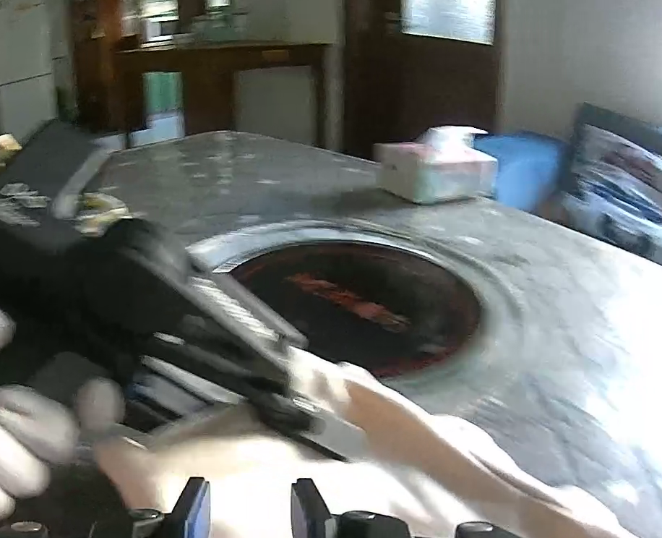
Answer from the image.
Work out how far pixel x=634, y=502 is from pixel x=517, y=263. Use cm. Best guess: 30.4 cm.
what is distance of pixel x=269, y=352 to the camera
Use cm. 19.8 cm, roughly.
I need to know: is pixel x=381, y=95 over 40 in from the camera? Yes.
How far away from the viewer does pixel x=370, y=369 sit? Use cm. 35.6 cm or so.
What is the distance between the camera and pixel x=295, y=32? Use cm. Pixel x=295, y=32 sits about 259.8 cm away.
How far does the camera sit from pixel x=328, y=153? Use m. The depth is 0.841 m.
